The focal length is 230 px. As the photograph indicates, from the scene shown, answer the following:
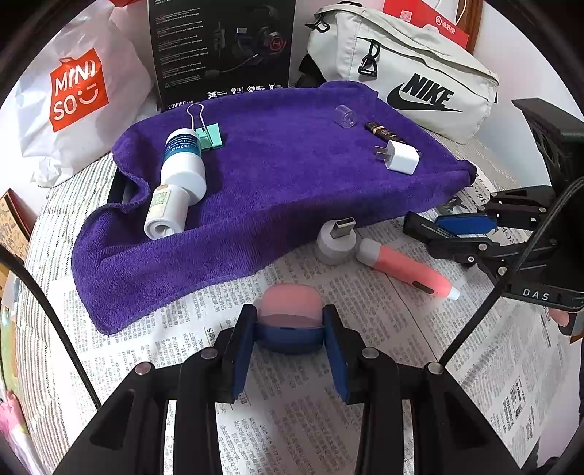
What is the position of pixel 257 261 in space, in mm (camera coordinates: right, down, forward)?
(-19, 4, 133)

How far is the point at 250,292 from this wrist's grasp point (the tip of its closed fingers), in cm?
2.6

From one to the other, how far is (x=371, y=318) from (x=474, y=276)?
0.379 feet

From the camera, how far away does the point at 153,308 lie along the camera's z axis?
120 millimetres

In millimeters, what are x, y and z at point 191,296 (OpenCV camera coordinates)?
(-60, 27, 129)

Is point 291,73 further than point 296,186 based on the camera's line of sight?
Yes

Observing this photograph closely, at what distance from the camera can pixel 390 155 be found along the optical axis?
0.190 metres

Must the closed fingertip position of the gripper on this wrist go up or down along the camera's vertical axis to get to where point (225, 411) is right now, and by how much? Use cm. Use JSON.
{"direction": "down", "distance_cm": 4.9}

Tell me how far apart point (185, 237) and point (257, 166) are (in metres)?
0.110

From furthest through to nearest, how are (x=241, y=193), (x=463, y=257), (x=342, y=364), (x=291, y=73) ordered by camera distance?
(x=291, y=73), (x=241, y=193), (x=463, y=257), (x=342, y=364)

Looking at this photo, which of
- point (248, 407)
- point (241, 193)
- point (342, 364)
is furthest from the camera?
point (241, 193)

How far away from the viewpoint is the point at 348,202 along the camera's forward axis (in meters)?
0.133

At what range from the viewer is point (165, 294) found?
0.393 ft

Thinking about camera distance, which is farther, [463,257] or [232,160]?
[232,160]

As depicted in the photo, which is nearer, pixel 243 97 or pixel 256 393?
pixel 256 393

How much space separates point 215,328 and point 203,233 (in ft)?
0.181

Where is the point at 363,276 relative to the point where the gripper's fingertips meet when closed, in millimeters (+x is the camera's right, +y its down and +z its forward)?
(50, -20, 14)

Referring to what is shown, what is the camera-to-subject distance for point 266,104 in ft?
0.774

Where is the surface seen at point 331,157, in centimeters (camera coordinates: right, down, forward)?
(4.2, -9.5, 20.3)

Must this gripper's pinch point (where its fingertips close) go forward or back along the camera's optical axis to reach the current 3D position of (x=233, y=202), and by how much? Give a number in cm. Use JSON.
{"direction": "forward", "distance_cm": 3.5}

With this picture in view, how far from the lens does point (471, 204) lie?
0.644 feet

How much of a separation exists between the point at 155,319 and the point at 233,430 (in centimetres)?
8.1

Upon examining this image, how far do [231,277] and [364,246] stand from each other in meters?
0.087

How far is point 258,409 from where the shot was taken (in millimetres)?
97

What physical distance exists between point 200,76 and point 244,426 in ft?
1.301

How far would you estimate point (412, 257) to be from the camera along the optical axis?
0.154 meters

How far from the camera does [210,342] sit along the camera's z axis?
116 millimetres
